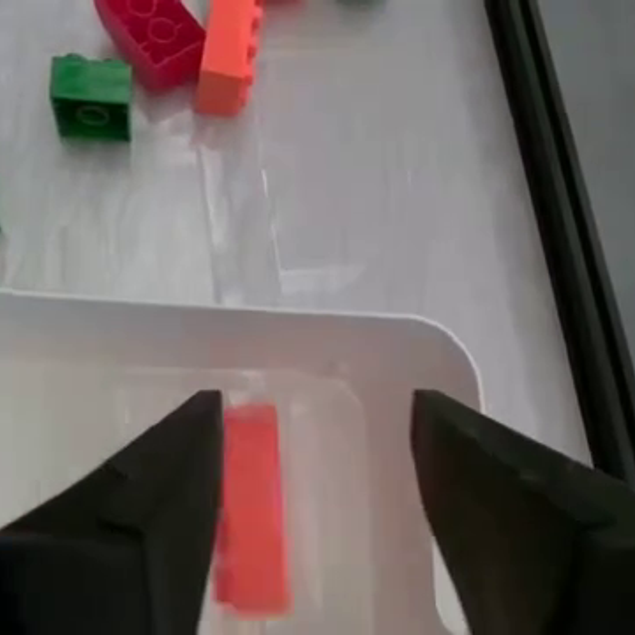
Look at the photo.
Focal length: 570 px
Input: If the orange block near (214, 103) were pushed directly toward the centre of the photo, which way would it move in the image, right or left?
Output: right
Input: To crop this photo so the green brick near (92, 85) stays in but the orange block near (214, 103) is cut off, which side should I trim from, left or right?
Output: right
